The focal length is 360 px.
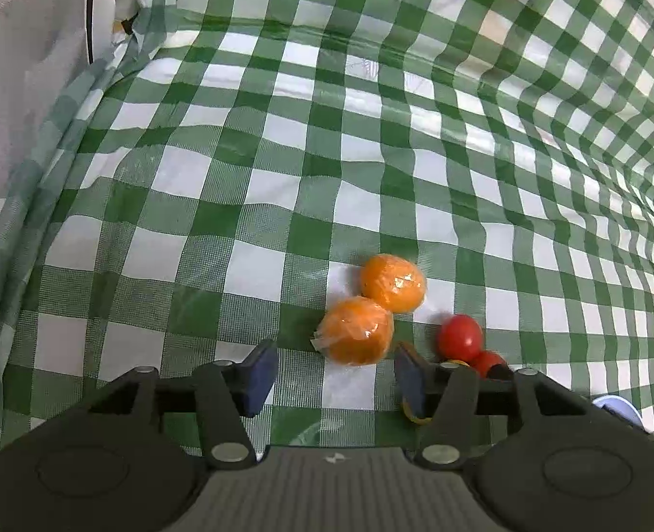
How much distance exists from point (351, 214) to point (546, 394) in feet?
0.593

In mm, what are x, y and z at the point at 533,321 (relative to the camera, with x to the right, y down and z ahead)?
(165, 45, 252)

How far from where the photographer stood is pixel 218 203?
0.695ft

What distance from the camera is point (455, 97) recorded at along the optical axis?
335 mm

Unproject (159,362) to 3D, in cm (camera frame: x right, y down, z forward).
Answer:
(-8.7, 5.0, 16.7)

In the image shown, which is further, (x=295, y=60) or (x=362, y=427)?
(x=295, y=60)

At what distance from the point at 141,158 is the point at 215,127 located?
0.185ft

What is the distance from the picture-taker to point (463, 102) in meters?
0.335

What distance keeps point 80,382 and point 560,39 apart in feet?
1.698

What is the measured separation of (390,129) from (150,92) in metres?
0.203

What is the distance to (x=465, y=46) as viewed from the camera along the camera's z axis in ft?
1.007

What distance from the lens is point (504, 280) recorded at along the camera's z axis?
0.258 metres

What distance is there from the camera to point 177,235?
0.640ft

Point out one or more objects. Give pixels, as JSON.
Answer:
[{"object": "grey bag", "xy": [15, 65]}]

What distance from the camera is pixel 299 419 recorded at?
0.180 metres

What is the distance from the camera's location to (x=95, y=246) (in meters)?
0.175

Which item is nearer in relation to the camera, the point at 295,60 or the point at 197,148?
the point at 197,148

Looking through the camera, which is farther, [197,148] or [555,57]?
[555,57]
